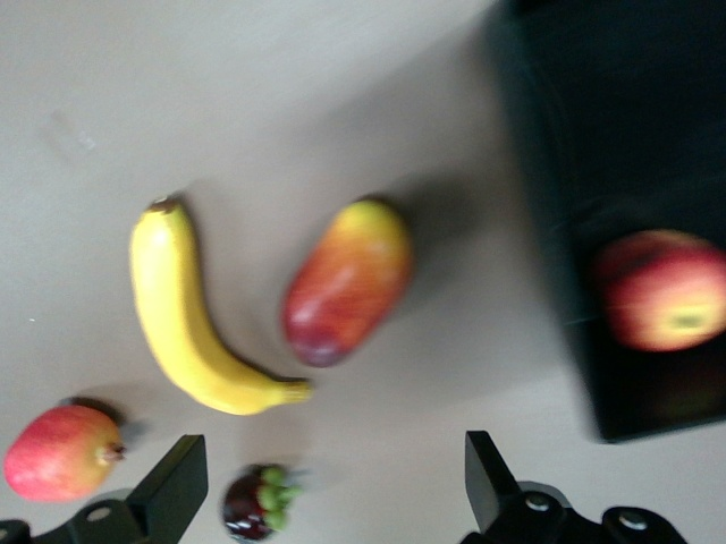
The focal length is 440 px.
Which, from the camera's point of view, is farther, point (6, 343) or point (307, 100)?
point (6, 343)

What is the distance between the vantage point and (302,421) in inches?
15.42

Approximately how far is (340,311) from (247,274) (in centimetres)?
9.3

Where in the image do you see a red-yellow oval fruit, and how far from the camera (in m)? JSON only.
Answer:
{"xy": [346, 285], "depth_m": 0.258}

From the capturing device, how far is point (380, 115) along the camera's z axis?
261 millimetres

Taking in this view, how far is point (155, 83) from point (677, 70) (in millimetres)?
297

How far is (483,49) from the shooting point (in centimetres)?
24.1

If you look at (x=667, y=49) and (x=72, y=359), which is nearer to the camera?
(x=667, y=49)

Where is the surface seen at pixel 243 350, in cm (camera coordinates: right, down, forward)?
(-10.0, 6.0, 35.6)

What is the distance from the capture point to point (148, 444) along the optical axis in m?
0.421

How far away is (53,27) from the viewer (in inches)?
9.78

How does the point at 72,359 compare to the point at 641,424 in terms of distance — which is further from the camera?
the point at 72,359

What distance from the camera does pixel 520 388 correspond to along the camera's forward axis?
35.8cm

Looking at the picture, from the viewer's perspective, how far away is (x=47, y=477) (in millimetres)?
344

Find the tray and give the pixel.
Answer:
[545,169]

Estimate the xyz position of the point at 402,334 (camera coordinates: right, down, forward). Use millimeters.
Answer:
(27, 45, 338)

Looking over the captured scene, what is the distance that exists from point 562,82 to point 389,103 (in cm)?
9.8

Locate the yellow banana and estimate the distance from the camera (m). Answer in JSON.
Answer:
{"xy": [187, 316], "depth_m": 0.310}

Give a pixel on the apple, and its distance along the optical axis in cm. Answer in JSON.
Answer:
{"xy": [665, 289], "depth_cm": 24.1}

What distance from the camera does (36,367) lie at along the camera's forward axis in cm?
37.9

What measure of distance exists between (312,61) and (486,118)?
106 millimetres
